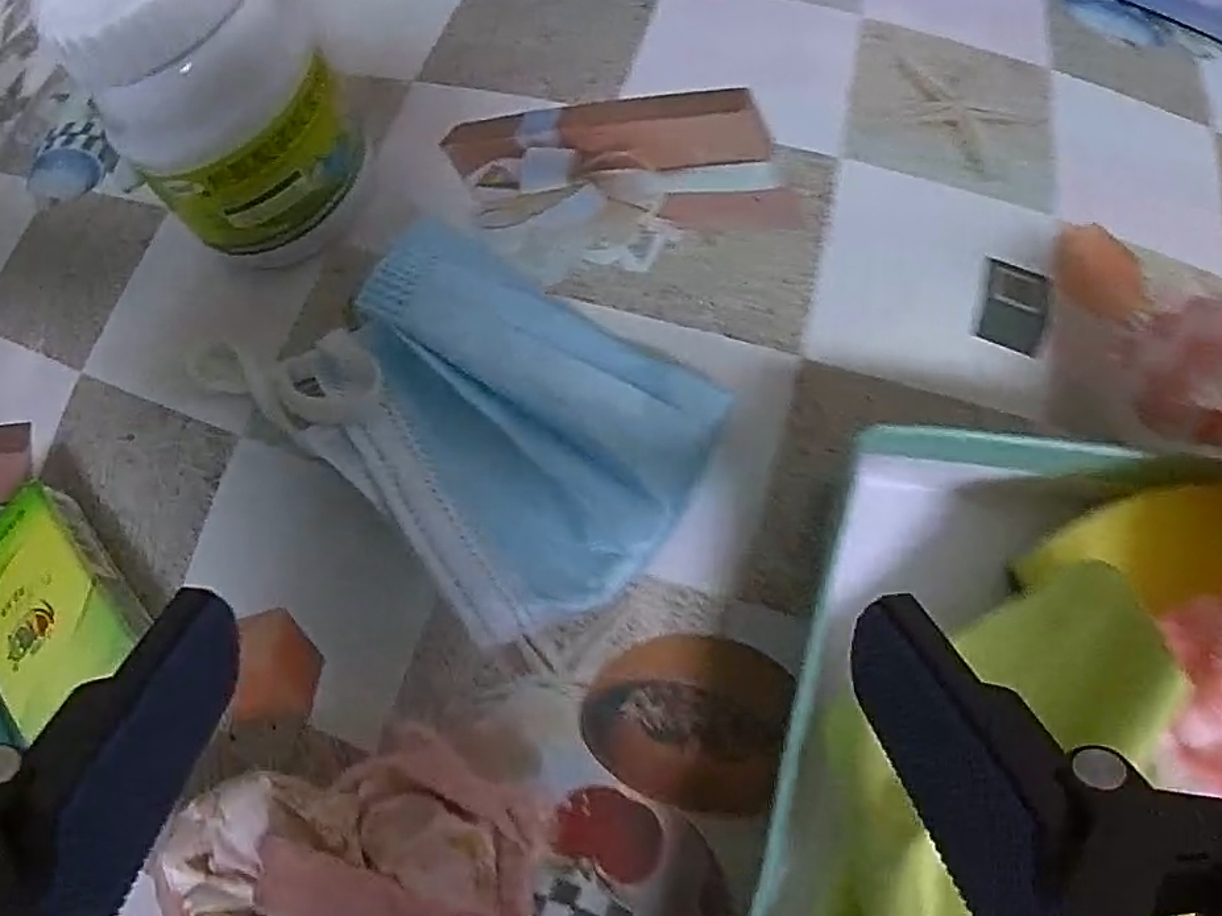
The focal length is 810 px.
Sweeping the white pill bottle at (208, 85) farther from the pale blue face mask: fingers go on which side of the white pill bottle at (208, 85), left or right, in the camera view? right
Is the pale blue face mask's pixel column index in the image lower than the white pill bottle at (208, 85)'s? no
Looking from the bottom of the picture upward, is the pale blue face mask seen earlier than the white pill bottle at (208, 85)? yes
